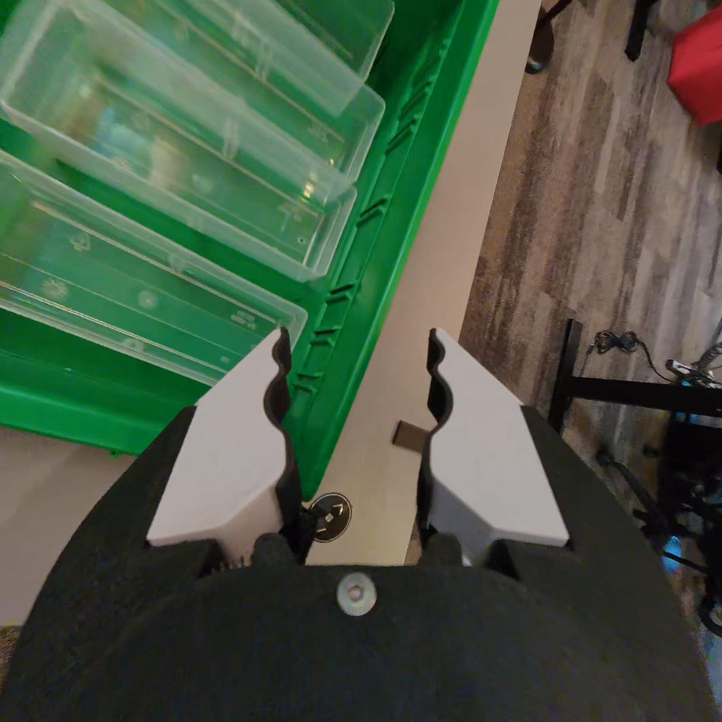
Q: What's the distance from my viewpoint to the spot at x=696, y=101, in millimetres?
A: 1722
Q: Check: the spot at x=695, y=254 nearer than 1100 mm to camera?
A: no
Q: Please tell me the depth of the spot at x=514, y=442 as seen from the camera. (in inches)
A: 3.1
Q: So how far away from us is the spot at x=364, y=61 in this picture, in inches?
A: 8.0
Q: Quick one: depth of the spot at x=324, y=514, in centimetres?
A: 23.5
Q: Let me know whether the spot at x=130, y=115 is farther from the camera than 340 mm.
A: no
